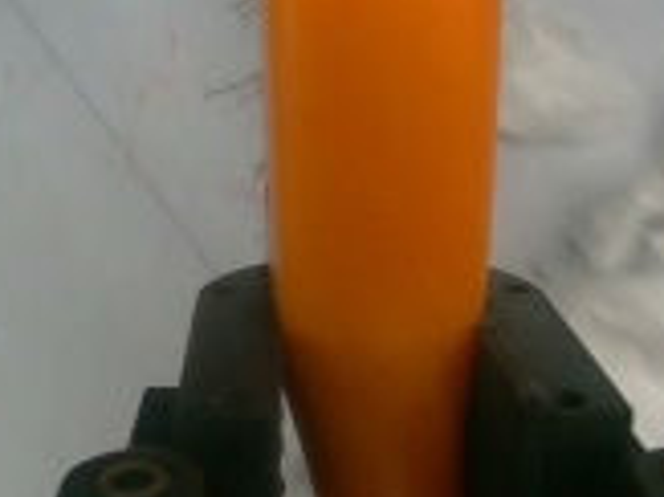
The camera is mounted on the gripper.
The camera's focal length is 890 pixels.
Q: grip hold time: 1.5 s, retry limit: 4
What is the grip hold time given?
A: The grip hold time is 1.5 s.
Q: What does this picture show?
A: It shows a close-up of a long orange object between the dark jaws of a gripper, with a pale surface behind it.
Q: The orange handle near (380, 107) and point (462, 364): distance, in cm? Round it.
A: Around 3 centimetres.
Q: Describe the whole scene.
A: A smooth orange object, like a thick handle or tube, runs down the middle of the view between two dark gripper fingers. Behind it is a pale, whitish surface with a thin dark line and some faint marks on the left. On the right there are blurry, crumpled-looking whitish shapes.
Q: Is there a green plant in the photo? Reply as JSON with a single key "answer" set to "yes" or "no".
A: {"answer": "no"}
